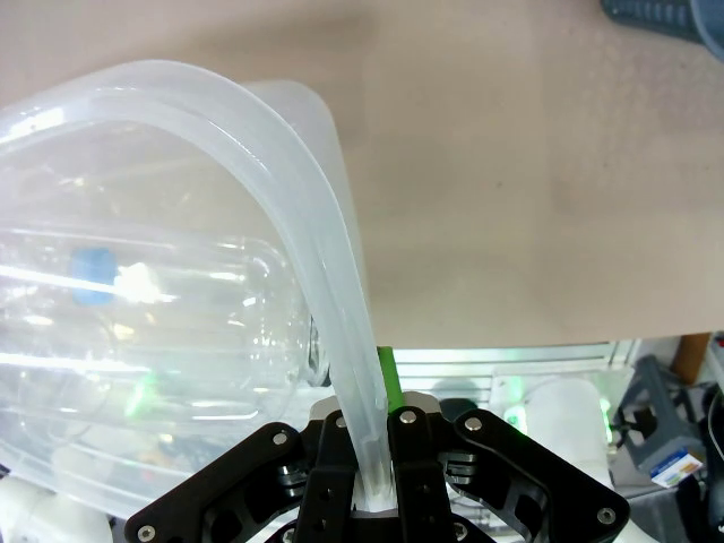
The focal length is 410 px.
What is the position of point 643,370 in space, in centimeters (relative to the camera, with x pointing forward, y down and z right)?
(147.2, 39.6, 122.1)

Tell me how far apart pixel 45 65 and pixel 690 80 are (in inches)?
20.86

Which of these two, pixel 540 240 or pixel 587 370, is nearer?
pixel 540 240

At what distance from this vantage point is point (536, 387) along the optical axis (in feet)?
1.88

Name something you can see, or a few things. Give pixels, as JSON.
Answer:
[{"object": "blue cap", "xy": [93, 267]}]

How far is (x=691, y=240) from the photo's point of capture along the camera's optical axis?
0.28 metres

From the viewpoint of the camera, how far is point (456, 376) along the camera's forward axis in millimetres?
571

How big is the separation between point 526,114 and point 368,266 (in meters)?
0.17

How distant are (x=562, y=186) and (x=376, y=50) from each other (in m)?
0.16

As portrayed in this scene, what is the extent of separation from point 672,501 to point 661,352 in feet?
5.08

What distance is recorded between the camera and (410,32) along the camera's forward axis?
0.753ft

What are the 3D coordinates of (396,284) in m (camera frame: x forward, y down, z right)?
(0.343, 0.004, 0.028)

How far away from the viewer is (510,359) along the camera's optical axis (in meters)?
0.56

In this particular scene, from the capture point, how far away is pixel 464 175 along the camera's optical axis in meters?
0.28

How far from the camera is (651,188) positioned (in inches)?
10.35

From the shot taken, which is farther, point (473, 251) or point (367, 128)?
point (473, 251)

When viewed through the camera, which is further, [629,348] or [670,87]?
[629,348]

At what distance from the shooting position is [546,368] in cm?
55.9
